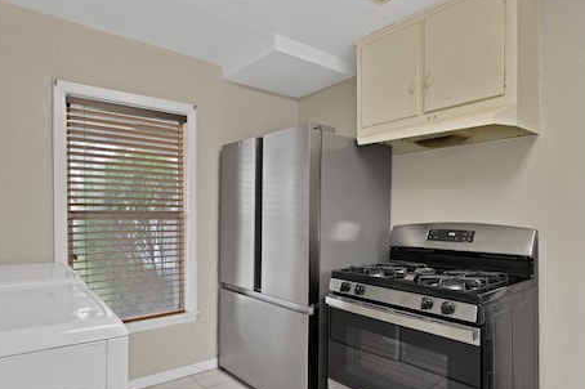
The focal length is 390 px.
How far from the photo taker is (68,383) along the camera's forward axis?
37.0 inches

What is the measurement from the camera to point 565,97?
86.4 inches

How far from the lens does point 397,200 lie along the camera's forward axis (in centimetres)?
288

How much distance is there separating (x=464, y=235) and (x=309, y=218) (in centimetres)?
91

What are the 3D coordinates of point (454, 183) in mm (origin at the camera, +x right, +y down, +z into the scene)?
(1002, -58, 2596)

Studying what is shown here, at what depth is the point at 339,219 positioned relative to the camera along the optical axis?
254cm

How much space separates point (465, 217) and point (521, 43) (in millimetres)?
966

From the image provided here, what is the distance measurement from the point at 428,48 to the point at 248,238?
5.39ft

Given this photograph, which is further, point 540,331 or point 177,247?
point 177,247

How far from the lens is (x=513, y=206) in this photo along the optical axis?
7.62ft

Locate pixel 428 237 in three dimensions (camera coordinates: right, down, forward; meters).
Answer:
(0.86, 0.29, 2.60)

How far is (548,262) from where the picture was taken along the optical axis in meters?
2.19

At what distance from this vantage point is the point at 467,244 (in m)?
2.39

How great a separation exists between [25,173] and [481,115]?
260cm

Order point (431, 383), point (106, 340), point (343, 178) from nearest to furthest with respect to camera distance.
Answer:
point (106, 340), point (431, 383), point (343, 178)

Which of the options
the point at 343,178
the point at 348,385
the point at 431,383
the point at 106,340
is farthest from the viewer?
the point at 343,178

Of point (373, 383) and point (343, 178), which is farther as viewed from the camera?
point (343, 178)

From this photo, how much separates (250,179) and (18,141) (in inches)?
59.4

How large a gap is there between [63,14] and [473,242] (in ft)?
9.41

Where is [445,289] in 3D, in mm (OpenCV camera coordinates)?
(666, 425, 1779)

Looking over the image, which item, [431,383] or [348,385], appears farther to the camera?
[348,385]

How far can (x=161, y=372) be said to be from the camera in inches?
109

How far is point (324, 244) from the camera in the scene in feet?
8.02
